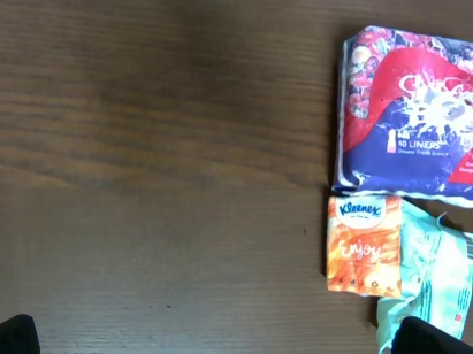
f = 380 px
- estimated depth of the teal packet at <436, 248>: 286 millimetres
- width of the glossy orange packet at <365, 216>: 51 millimetres
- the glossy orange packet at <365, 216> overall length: 73 millimetres
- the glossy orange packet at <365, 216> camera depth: 281 millimetres
